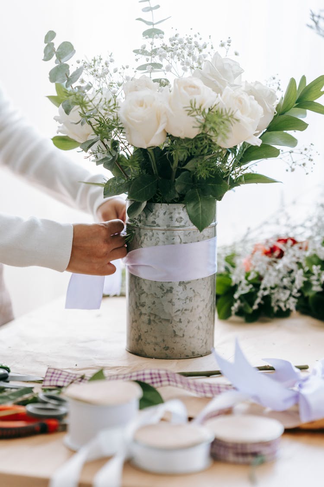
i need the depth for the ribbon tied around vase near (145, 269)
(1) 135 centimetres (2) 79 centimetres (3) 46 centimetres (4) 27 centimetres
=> 1
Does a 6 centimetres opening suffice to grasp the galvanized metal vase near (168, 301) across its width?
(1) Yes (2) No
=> 2
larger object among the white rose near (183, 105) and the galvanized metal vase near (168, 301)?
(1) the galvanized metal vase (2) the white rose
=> 1
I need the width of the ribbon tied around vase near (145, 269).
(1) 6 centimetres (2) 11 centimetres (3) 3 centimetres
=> 1
